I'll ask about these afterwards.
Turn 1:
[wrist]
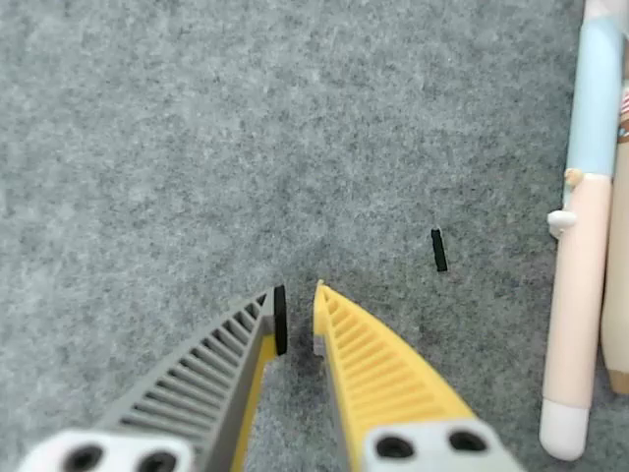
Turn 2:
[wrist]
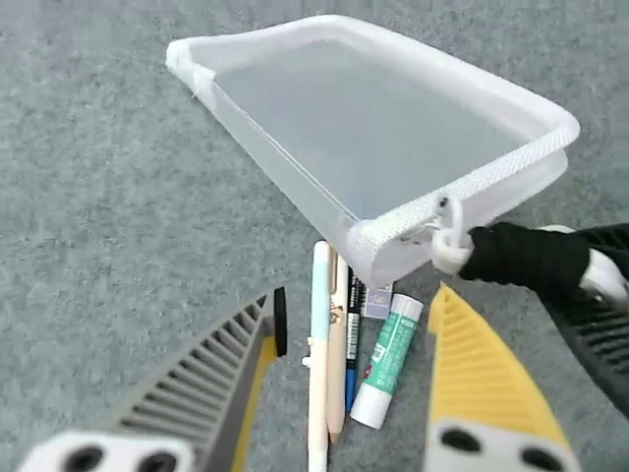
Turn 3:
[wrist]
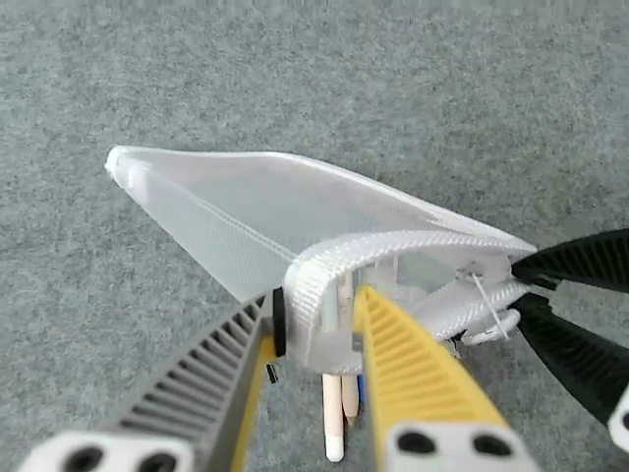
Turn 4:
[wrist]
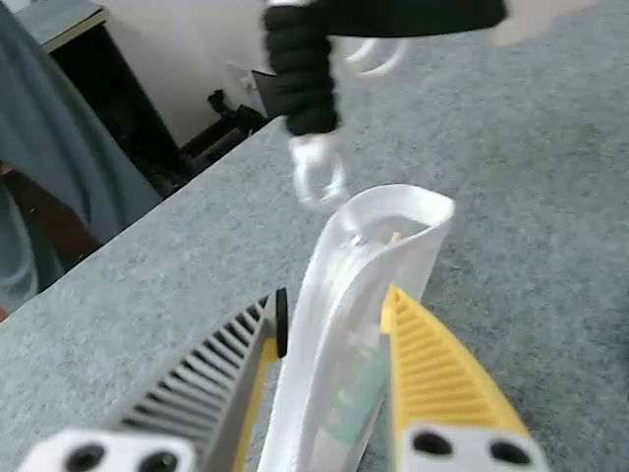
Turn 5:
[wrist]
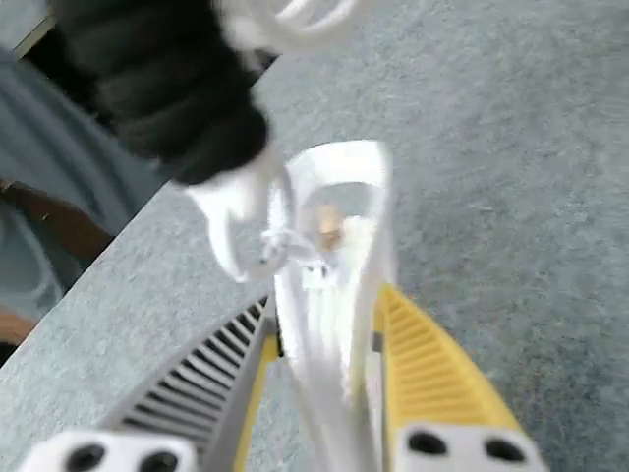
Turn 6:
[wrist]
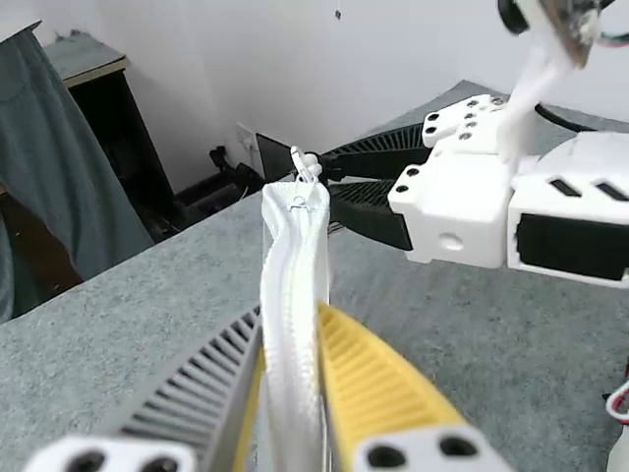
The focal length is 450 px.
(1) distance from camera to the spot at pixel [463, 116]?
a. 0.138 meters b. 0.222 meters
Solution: b
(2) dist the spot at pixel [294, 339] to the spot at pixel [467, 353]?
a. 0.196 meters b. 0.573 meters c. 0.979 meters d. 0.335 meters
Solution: d
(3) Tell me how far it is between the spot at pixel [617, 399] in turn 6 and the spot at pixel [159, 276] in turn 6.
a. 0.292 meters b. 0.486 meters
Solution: b
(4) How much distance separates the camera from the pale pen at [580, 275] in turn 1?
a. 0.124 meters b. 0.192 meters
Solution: a
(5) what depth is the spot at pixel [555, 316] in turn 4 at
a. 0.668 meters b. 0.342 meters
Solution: b
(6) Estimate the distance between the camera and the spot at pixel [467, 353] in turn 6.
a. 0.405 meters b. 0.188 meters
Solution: a
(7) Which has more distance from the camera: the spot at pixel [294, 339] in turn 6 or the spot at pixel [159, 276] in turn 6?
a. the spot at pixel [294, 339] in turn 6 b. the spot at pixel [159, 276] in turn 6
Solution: b
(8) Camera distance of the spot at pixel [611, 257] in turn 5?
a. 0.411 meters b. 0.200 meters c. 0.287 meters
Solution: c
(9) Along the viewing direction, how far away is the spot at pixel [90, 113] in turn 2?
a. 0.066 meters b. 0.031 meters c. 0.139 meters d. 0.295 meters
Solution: d
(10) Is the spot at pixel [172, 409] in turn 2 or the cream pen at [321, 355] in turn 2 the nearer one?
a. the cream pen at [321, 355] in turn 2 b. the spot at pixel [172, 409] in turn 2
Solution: b
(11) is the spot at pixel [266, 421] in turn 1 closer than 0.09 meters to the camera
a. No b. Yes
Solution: a
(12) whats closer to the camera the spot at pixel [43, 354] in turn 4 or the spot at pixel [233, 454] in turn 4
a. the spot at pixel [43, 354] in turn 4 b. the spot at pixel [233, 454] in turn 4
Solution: b
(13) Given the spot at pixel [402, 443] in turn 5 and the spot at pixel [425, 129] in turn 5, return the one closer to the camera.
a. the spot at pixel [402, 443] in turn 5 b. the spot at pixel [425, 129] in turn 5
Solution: a
